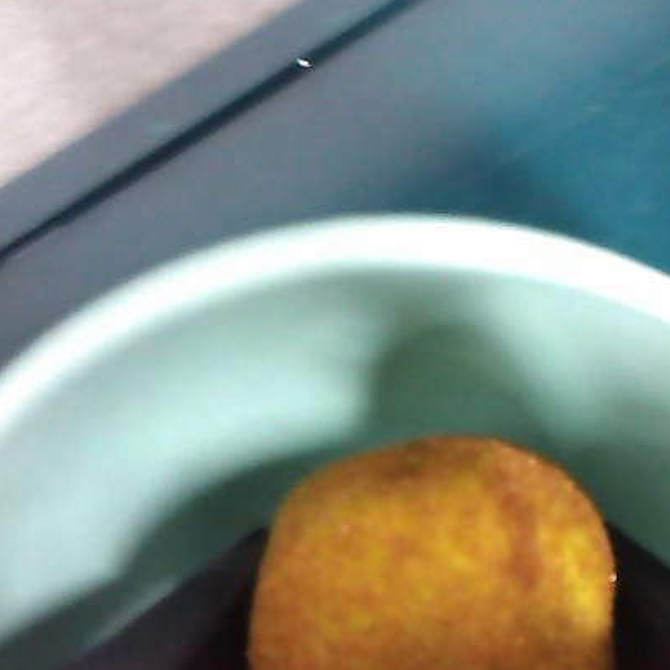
Euclidean distance, fingertips → the teal-green bowl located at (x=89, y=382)?
A) 8.9 centimeters B) 5.9 centimeters
Answer: B
Under 2 centimeters from my fingertips to the orange-brown fruit?
A) Yes B) No
Answer: B
